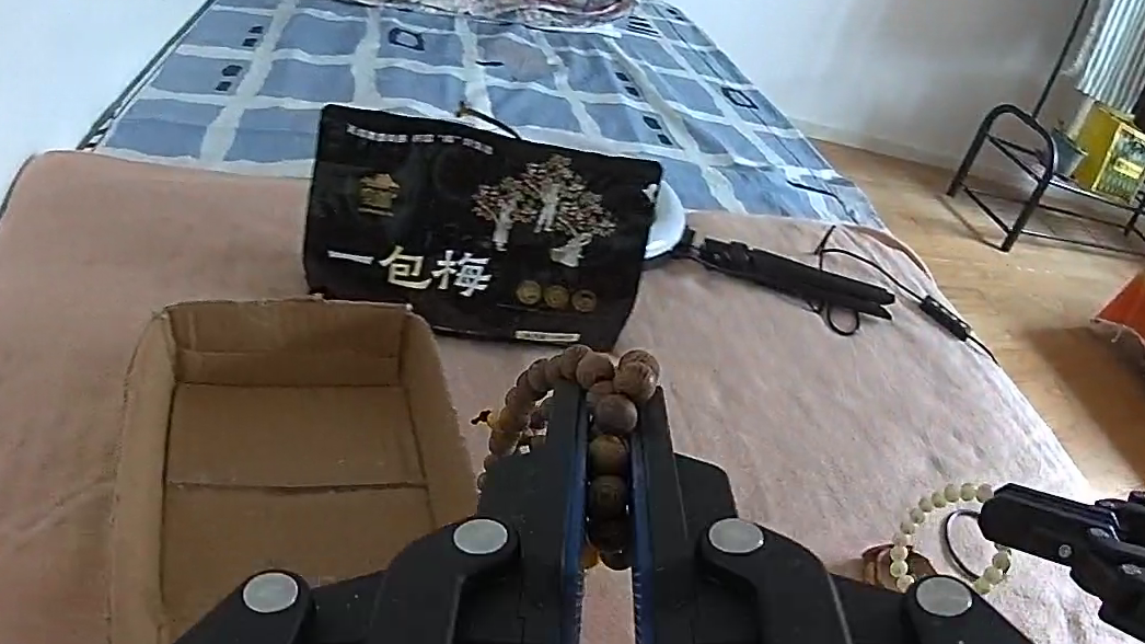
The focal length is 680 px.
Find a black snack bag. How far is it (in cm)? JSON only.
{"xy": [518, 240], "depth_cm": 45.5}
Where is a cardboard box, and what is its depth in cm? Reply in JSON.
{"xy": [286, 433], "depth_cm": 35.3}
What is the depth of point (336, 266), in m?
0.42
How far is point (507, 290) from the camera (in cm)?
46.2
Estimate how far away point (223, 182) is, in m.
0.52
